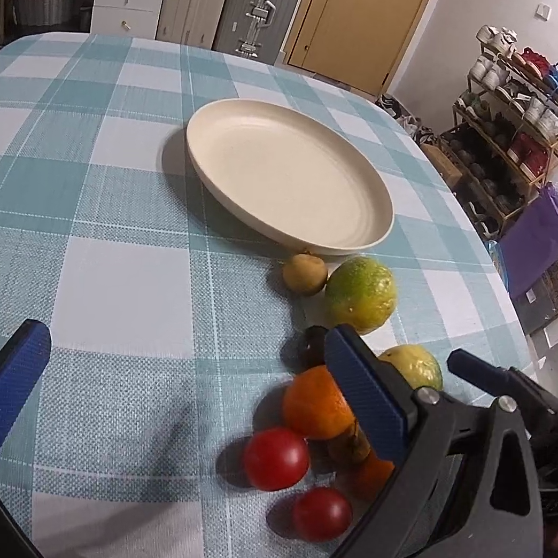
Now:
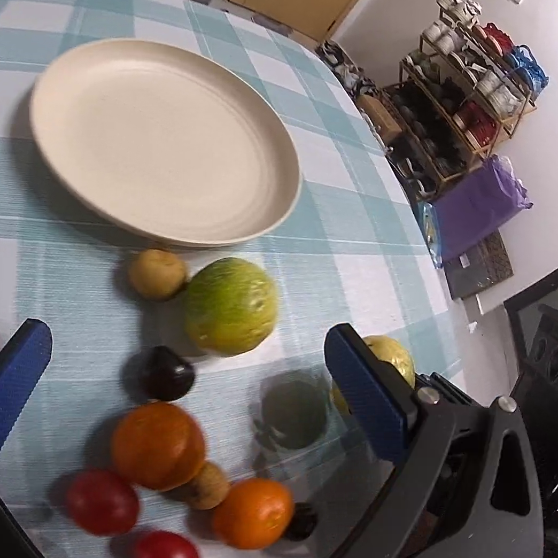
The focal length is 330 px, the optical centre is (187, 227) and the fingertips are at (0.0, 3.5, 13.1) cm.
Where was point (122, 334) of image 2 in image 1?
[279, 323]
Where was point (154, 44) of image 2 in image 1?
[260, 103]
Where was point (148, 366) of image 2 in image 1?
[305, 342]
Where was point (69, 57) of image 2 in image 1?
[201, 112]
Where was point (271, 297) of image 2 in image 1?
[393, 280]
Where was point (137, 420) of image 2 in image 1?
[301, 382]
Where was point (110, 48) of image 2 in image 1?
[229, 106]
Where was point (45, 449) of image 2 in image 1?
[220, 417]
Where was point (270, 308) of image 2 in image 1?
[393, 288]
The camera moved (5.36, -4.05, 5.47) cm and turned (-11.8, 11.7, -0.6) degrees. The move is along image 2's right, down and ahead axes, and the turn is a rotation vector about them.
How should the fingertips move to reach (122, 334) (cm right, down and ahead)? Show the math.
Match in image 1: (279, 323)
Lens distortion: too large to triangulate
Estimated depth ≈ 17.3 cm
Right of the camera ≈ -3.6 cm
Down from the camera ≈ 5.9 cm
Offset = (right, down, depth) - fingertips = (-3.6, 5.9, 17.3) - (0.0, 3.5, 13.1) = (-3.6, 2.4, 4.2) cm
Between the fingers? no
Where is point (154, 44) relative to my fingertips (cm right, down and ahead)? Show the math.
Match in image 1: (260, 103)
Lens distortion: too large to triangulate
Estimated depth ≈ 26.8 cm
Right of the camera ≈ -3.0 cm
Down from the camera ≈ -16.9 cm
Offset = (right, down, depth) - fingertips = (-3.0, -16.9, 26.8) - (0.0, 3.5, 13.1) = (-3.0, -20.4, 13.7) cm
Between the fingers? no
